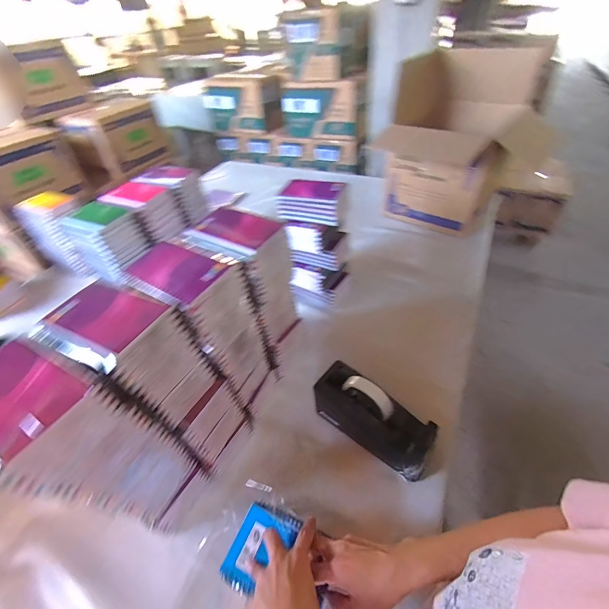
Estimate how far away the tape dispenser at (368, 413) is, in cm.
52.8
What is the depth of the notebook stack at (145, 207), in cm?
74.0
